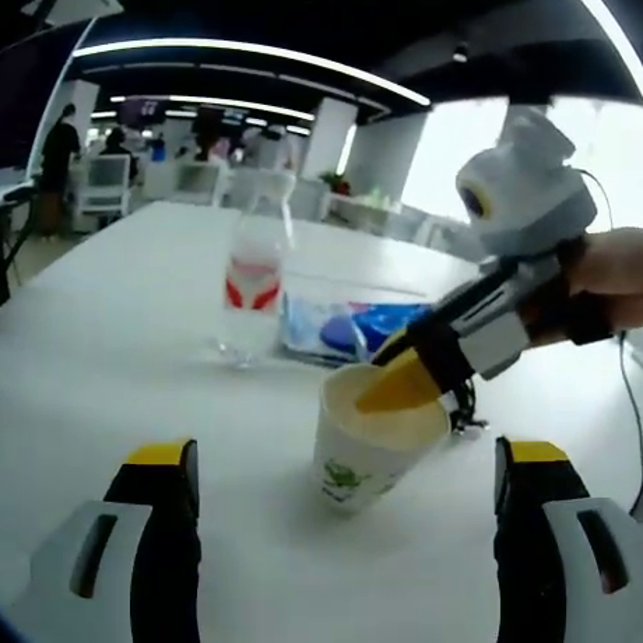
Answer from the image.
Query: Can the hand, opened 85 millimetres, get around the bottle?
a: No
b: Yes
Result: b: Yes
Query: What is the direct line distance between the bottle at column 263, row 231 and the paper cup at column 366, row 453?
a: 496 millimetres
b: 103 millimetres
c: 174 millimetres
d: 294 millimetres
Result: c: 174 millimetres
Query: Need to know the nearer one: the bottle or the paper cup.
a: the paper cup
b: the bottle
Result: a: the paper cup
